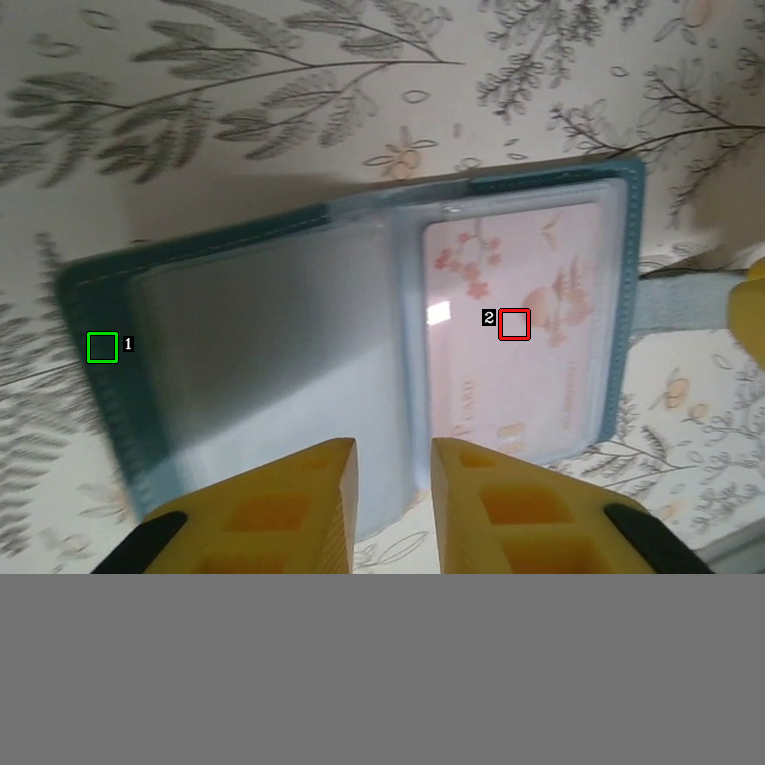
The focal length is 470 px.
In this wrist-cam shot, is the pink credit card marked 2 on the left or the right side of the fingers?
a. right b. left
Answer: a. right
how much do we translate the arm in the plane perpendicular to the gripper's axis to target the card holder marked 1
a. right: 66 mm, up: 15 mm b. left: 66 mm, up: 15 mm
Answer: b. left: 66 mm, up: 15 mm
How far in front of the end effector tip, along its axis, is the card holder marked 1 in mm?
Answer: 18 mm
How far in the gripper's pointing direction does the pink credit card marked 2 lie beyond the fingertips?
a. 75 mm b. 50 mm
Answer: b. 50 mm
